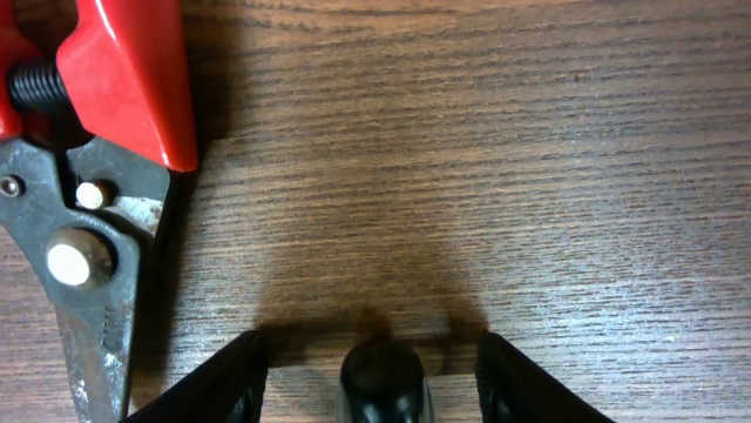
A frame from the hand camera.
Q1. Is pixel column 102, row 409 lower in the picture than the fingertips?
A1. Yes.

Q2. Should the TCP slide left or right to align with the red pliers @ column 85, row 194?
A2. Looks like left.

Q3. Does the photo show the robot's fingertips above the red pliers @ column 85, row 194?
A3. No.

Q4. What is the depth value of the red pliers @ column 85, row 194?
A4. Its depth is about 72 millimeters.

